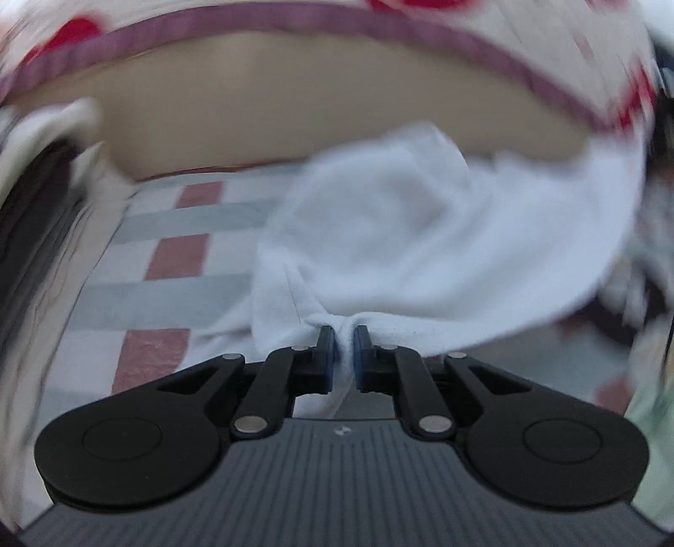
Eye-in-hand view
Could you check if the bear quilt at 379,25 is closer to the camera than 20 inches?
yes
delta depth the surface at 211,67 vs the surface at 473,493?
approximately 11.1 inches
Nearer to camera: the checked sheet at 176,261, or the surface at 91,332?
the surface at 91,332
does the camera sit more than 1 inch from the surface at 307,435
yes
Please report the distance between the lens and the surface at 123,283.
approximately 12.2 inches
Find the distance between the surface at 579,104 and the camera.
approximately 14.2 inches
